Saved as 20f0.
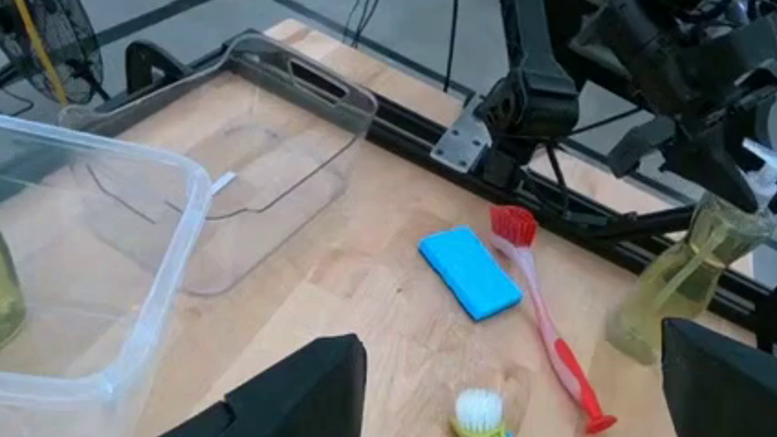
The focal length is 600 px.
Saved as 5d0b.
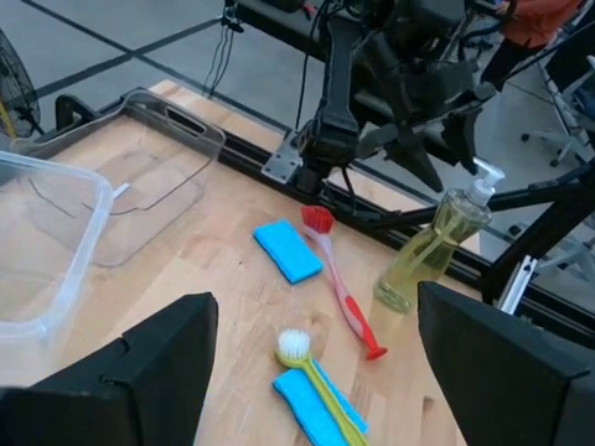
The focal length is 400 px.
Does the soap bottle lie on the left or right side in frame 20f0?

right

